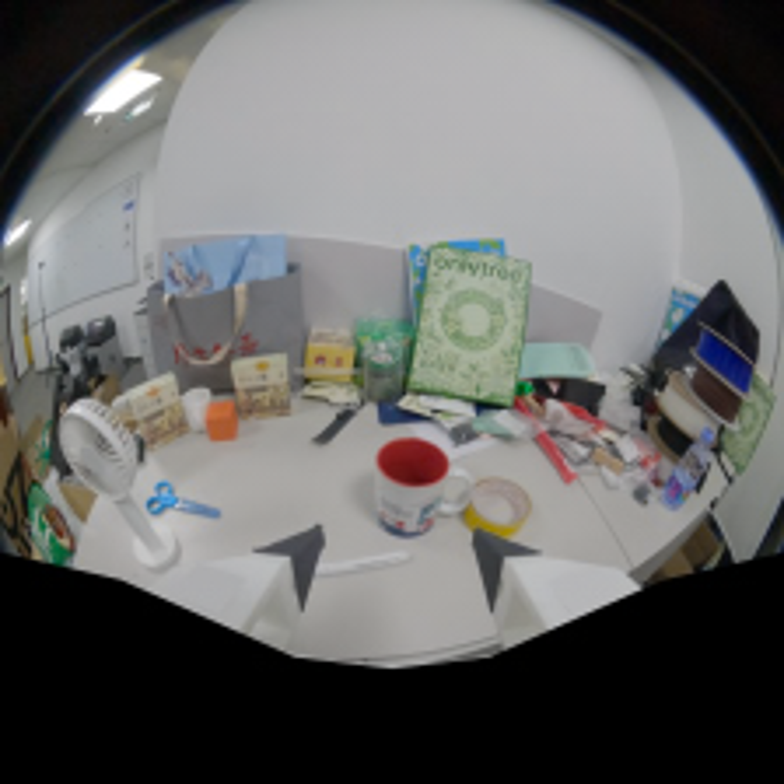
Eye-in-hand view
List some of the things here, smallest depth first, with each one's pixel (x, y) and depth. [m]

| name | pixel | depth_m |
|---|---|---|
| blue scissors | [162, 498] | 0.326 |
| white mug | [411, 474] | 0.382 |
| yellow tape roll | [495, 505] | 0.387 |
| orange cube | [222, 425] | 0.451 |
| gray tote bag | [197, 341] | 0.461 |
| yellow box | [260, 383] | 0.488 |
| white mug | [197, 400] | 0.495 |
| black knife | [341, 418] | 0.535 |
| yellow box | [330, 351] | 0.575 |

